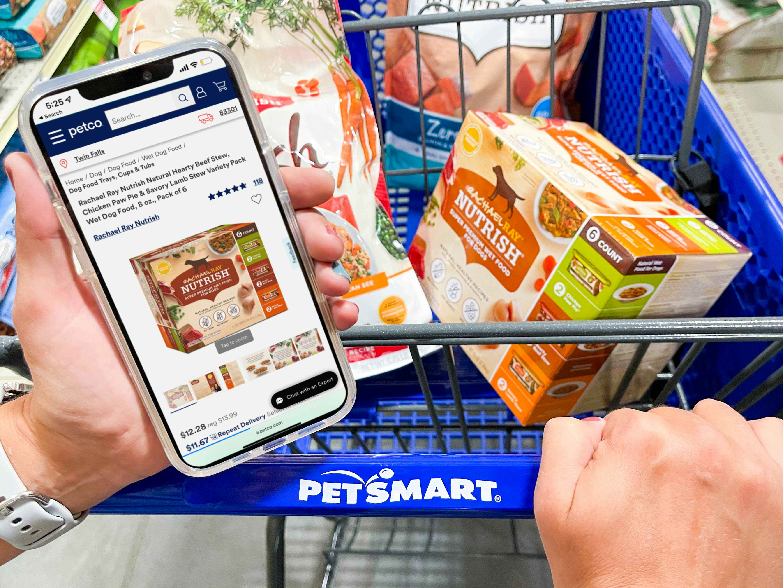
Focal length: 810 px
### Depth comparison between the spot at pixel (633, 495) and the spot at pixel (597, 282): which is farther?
The spot at pixel (597, 282).

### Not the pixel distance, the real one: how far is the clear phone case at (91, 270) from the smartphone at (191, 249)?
3.5 cm.

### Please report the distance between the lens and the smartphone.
29.0 cm.

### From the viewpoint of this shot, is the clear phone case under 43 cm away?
Yes.

